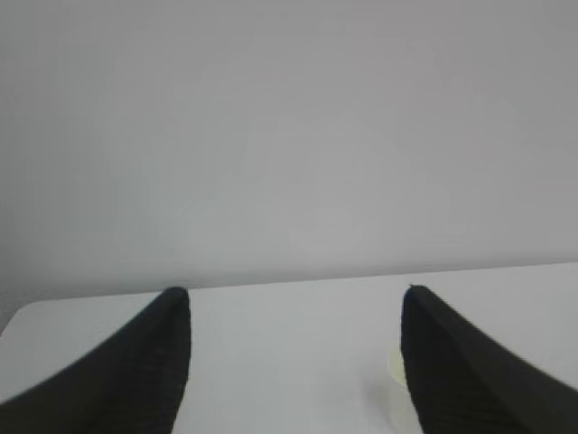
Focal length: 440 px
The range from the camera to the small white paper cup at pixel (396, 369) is 47.0 centimeters.
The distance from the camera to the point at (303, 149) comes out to 62.6 centimeters.
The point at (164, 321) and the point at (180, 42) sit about 49.8 centimeters from each other.
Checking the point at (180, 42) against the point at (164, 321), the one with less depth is the point at (164, 321).
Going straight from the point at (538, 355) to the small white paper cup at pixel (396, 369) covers 22.6 centimeters.
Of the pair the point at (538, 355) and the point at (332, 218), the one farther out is the point at (332, 218).
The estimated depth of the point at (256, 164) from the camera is 63.5 centimeters.
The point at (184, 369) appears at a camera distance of 10.8 centimeters.
